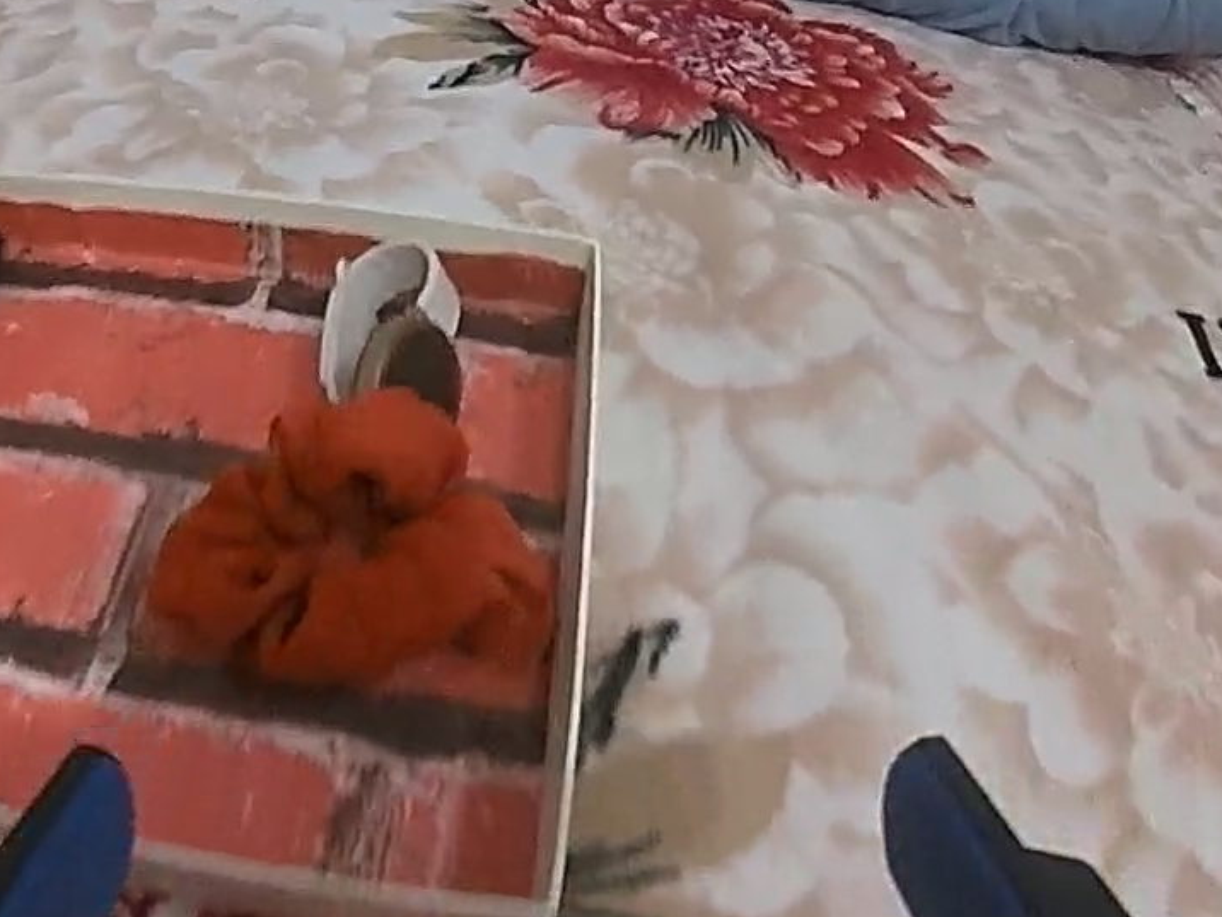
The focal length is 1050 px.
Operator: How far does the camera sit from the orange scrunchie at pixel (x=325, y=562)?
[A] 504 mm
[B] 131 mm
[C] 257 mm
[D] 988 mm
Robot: C
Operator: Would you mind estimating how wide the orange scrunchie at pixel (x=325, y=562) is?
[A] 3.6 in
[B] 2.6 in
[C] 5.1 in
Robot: A
